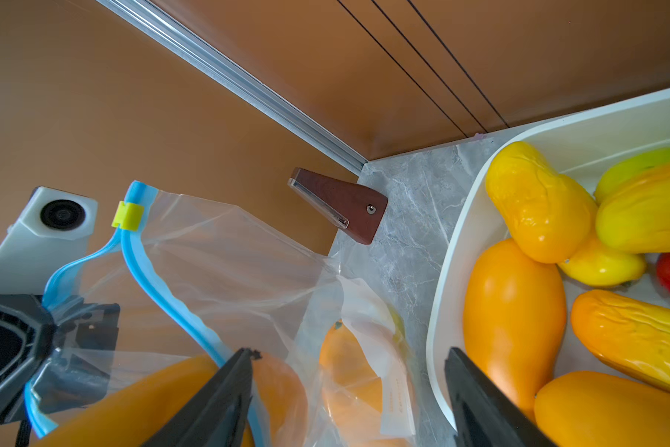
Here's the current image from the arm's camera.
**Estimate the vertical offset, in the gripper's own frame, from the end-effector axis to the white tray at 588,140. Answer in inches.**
Go 1.8 inches up.

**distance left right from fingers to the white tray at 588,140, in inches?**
It comes to 8.6 inches to the right.

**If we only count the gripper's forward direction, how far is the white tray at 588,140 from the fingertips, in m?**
About 0.173 meters, forward only.

